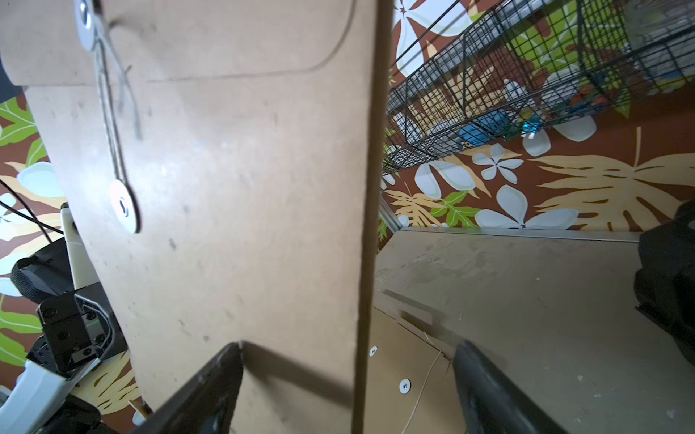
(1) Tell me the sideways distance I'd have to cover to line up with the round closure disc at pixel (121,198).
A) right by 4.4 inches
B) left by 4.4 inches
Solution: B) left by 4.4 inches
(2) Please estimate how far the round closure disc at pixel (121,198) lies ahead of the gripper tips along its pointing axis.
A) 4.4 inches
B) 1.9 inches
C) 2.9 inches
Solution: B) 1.9 inches
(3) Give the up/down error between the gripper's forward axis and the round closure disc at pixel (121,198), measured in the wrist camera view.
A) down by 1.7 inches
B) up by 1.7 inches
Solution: B) up by 1.7 inches
